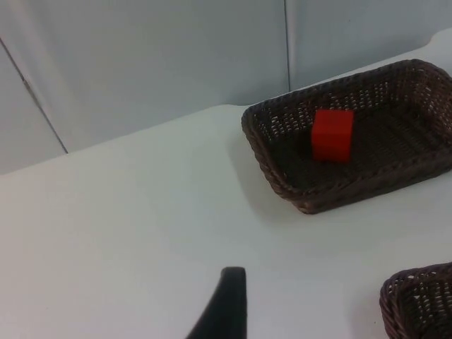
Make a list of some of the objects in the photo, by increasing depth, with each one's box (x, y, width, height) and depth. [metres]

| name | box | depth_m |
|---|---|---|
| brown wicker basket | [380, 263, 72, 76] | 0.424 |
| red cube | [311, 109, 43, 53] | 0.554 |
| brown wicker basket | [242, 60, 210, 153] | 0.606 |

